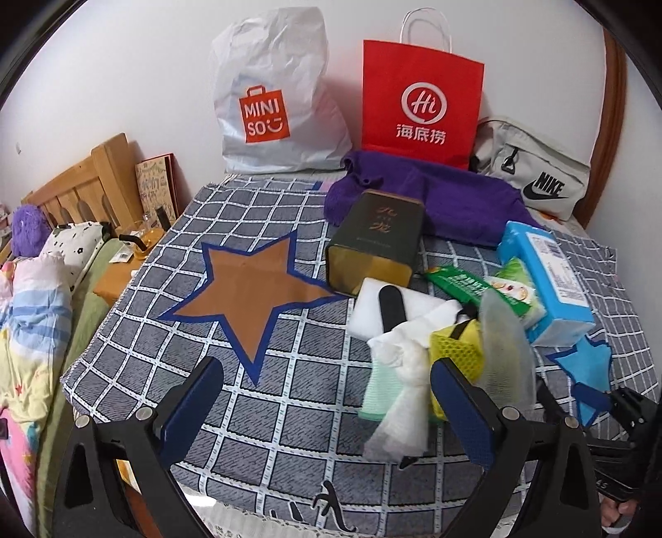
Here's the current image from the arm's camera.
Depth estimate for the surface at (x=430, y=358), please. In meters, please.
Depth: 0.152 m.

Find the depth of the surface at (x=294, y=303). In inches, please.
9.8 in.

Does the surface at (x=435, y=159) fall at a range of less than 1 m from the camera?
Yes.

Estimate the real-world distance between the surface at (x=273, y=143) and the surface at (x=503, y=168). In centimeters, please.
45.6 cm or so.

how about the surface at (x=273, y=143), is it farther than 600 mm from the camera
No.

